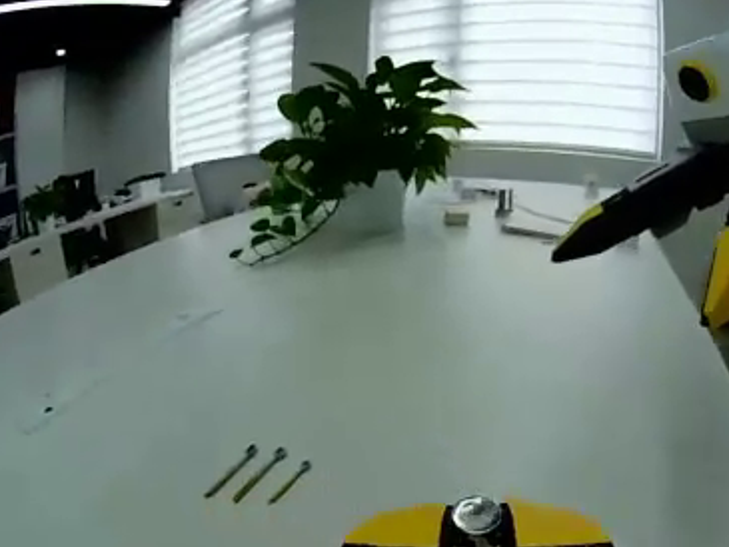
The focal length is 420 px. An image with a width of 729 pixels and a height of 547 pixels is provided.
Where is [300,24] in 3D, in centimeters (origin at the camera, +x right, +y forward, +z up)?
(-56.5, 268.7, 179.2)

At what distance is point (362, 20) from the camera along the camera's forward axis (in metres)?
2.461

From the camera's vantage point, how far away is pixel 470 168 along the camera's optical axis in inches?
92.88

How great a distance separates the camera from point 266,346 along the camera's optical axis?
16.24 inches

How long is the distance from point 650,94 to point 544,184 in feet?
3.259

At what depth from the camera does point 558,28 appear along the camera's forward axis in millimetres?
1913

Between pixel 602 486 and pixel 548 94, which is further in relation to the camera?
pixel 548 94

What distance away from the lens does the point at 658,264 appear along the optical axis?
1.872 ft

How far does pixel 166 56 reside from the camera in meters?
3.633

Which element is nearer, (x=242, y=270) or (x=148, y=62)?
(x=242, y=270)

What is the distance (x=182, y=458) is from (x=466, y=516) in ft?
0.767

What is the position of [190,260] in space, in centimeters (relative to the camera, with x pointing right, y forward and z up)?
(-35.3, 80.3, 3.3)

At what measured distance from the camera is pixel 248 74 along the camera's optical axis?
3134 millimetres

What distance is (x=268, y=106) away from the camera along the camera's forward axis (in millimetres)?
3101

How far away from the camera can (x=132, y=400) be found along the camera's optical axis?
0.331 meters

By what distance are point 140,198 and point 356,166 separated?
314.5cm

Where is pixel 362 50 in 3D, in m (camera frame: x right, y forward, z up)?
(-0.089, 2.515, 1.454)

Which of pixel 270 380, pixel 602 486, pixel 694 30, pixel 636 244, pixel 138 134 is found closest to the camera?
pixel 602 486

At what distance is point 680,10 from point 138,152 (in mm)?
4919

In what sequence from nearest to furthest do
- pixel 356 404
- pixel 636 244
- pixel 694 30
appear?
pixel 356 404, pixel 636 244, pixel 694 30

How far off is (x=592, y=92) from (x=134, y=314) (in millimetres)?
2312

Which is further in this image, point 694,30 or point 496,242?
point 694,30

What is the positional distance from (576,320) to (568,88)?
2106 millimetres
